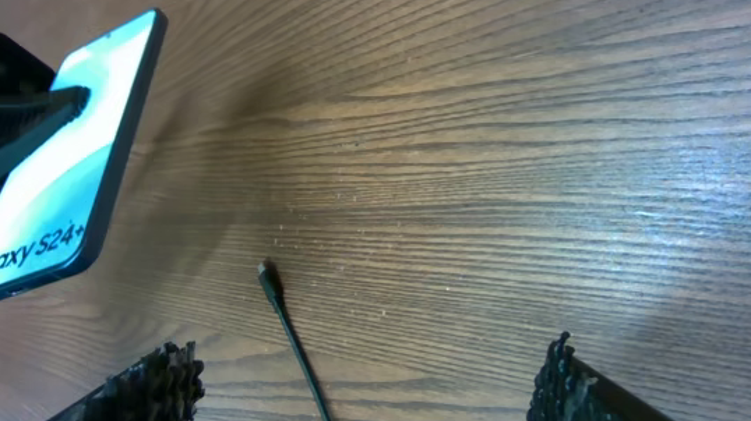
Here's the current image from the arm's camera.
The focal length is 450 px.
Measured from the fingertips, the phone at x=39, y=241 is 14.9cm away.
